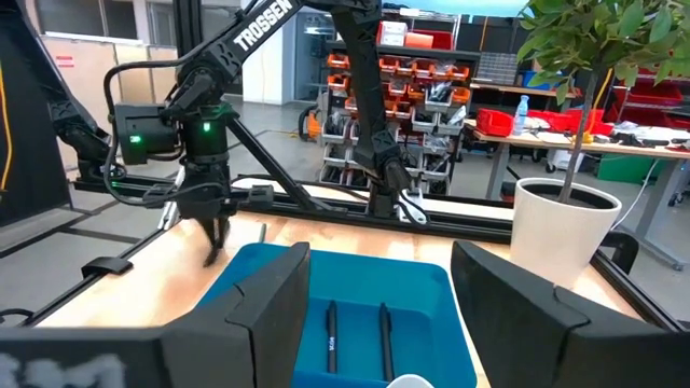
Q1. In this wrist-cam shot, is the black pen located at (331, 317) right of the fingers? Answer yes or no.
A1. no

Q2. How far is the black pen located at (331, 317) displaced vertically from the end effector's aim, in the end effector frame, in centimeters? Use a full sentence.
A2. According to the wrist camera, the black pen located at (331, 317) sits relative to the claw's center line at 22.3 centimeters down.

Q3. Distance of the black pen located at (331, 317) from the lens, in centimeters? Use a full sentence.
A3. The estimated depth of the black pen located at (331, 317) from the camera is 41.0 centimeters.

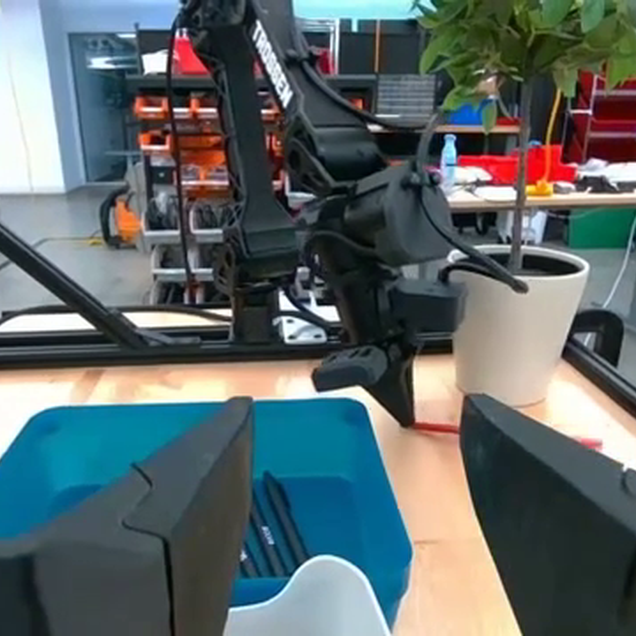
Q4. In this wrist-cam shot, is the black pen located at (276, 495) right of the fingers? Answer yes or no.
A4. no

Q5. How far is the black pen located at (276, 495) displaced vertically from the end effector's aim, in the end effector frame, in centimeters? Use a full sentence.
A5. According to the wrist camera, the black pen located at (276, 495) sits relative to the claw's center line at 21.9 centimeters down.

Q6. Distance of the black pen located at (276, 495) from the lens, in centimeters? Use a full sentence.
A6. The estimated depth of the black pen located at (276, 495) from the camera is 42.9 centimeters.

